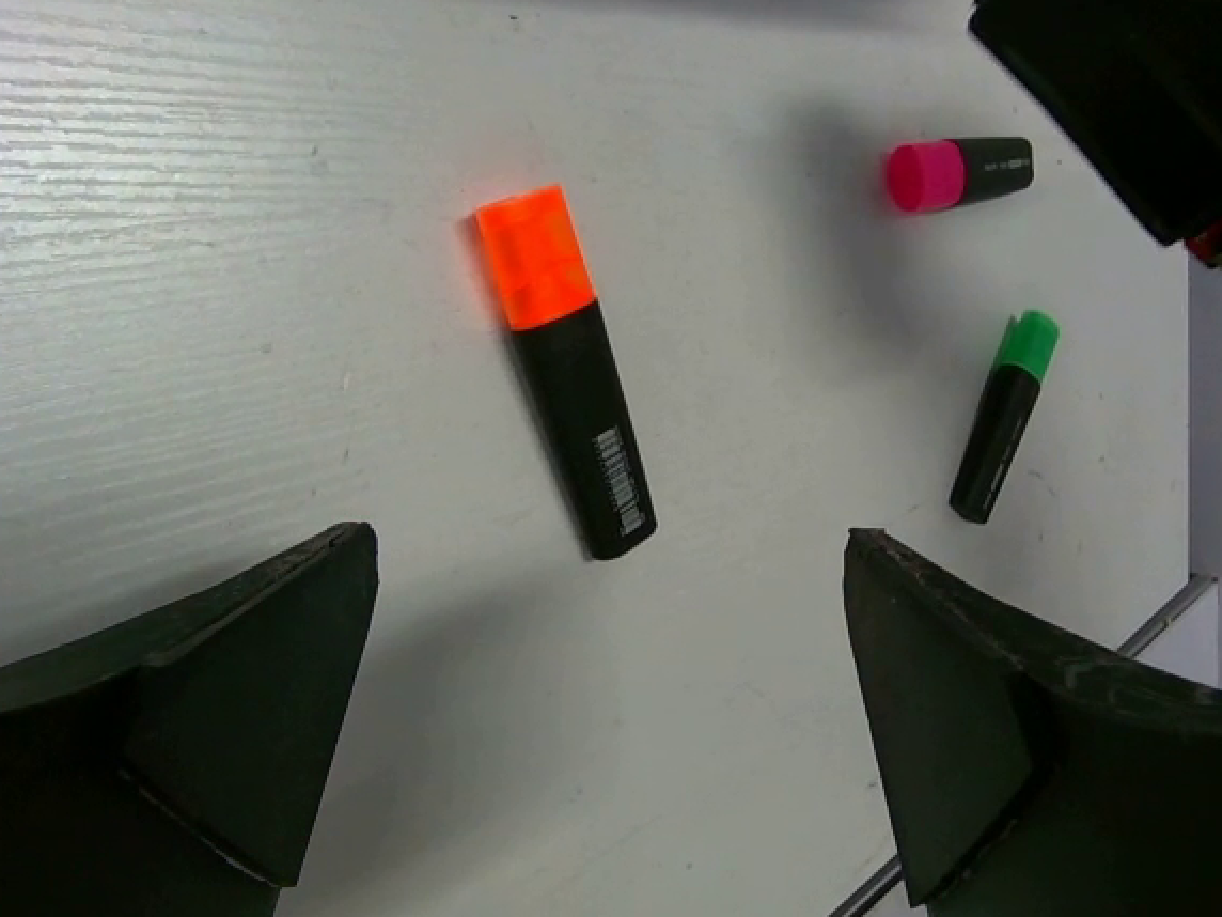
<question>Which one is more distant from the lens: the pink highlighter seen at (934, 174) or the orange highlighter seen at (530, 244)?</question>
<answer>The pink highlighter</answer>
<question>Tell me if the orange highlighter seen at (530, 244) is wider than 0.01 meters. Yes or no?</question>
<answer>Yes</answer>
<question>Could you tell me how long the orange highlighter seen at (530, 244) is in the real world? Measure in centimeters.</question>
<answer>10.4 centimeters</answer>
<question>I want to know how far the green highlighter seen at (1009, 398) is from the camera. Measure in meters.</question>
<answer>0.389 meters</answer>
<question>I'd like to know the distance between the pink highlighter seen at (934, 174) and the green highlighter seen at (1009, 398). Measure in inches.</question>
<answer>4.6 inches</answer>
